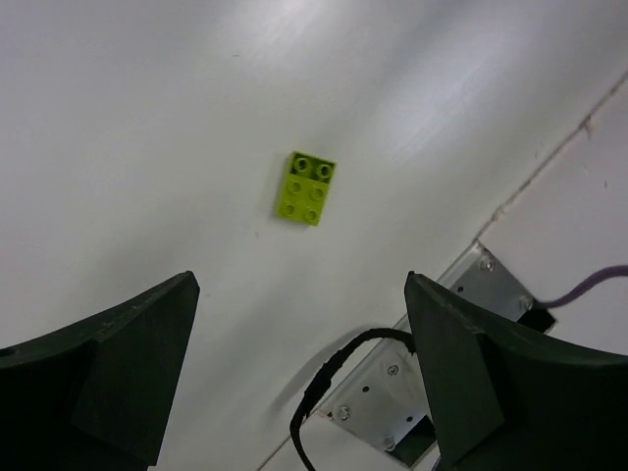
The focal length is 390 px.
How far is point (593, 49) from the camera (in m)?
0.295
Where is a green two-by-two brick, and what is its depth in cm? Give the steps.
Location: (308, 176)
Edges: (295, 220), (313, 157)
Span in pixels = √((313 - 295)² + (220 - 157)²) = 66 px
Actual span ≈ 4.5 cm
Depth = focal length · actual span / span in pixels = 390 · 4.5 / 66 = 26.6 cm
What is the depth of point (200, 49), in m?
0.246
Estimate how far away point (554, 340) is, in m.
0.084
